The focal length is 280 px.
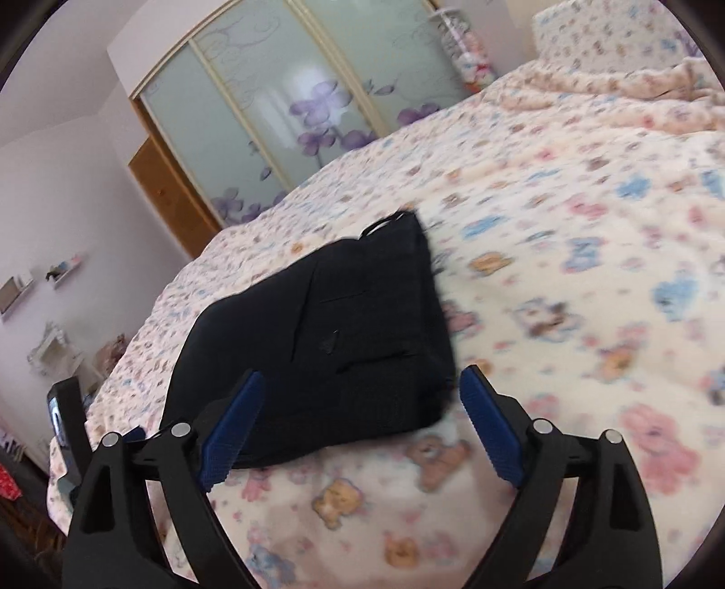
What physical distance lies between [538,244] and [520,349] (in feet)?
0.350

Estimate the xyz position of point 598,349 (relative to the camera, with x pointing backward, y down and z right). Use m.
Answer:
(-0.111, 0.030, 0.131)

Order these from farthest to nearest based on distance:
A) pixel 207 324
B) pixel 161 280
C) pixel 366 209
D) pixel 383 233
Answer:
pixel 161 280 → pixel 366 209 → pixel 207 324 → pixel 383 233

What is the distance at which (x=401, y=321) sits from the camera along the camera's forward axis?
0.173m

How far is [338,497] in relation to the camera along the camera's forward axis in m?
0.137

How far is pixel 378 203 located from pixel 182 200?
309.4cm

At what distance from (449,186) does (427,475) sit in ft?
1.208

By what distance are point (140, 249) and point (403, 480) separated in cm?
339.5

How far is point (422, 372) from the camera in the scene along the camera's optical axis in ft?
0.456

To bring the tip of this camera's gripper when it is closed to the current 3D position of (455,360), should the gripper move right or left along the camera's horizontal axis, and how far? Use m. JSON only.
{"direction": "right", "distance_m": 0.059}

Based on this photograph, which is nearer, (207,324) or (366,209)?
(207,324)

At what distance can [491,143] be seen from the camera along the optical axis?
43.5cm

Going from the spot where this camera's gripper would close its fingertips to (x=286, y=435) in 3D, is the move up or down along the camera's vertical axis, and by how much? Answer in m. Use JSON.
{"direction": "down", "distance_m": 0.050}

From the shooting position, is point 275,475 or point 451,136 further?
point 451,136

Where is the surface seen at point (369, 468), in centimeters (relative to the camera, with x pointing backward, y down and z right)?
(-14.2, 10.2, 0.5)

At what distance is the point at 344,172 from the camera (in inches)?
38.45

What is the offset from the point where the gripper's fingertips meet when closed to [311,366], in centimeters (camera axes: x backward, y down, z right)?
(-5.7, 1.3, -3.5)

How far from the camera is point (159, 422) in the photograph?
0.290 m

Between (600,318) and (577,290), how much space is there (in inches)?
1.17

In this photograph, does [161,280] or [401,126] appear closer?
[401,126]

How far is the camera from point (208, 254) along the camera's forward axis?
1.047 m

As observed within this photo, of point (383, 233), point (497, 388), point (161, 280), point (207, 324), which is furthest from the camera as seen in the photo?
point (161, 280)

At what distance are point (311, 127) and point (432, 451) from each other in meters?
2.185

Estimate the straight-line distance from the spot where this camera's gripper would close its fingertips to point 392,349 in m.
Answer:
0.031

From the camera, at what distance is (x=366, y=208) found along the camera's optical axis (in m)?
0.441

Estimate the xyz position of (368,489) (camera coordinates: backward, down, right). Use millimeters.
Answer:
(-132, 111, 4)

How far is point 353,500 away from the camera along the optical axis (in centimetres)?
13.1
